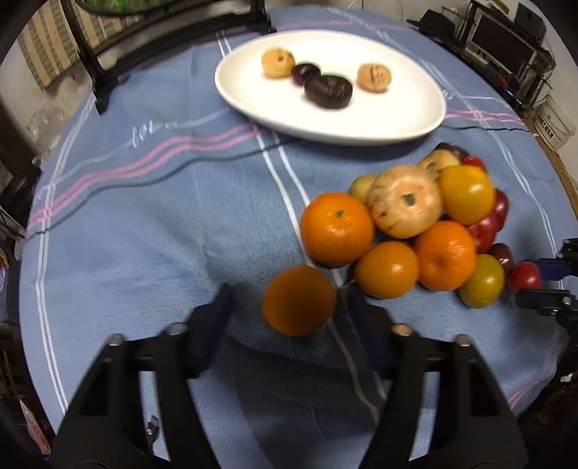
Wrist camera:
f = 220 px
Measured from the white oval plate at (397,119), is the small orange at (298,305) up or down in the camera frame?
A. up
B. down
B.

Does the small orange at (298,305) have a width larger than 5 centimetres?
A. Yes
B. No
B.

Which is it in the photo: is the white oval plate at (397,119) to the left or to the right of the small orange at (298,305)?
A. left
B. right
B.

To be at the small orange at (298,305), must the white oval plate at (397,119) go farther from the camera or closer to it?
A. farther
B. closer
B.

